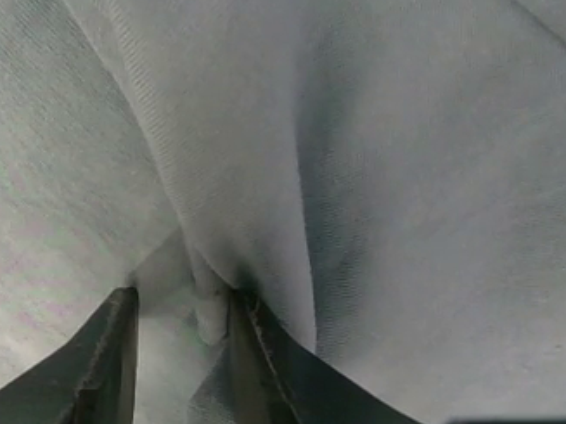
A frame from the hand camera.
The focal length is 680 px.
What's the distance to the spot at pixel (431,338) from the camera position? I need it in cm.

15.9 cm

What's the camera depth reading for the spot at pixel (52,324)? I need it in cm.

14.8 cm

Distance of the spot at pixel (160,250) from the lens? I need it in cm.

14.0 cm

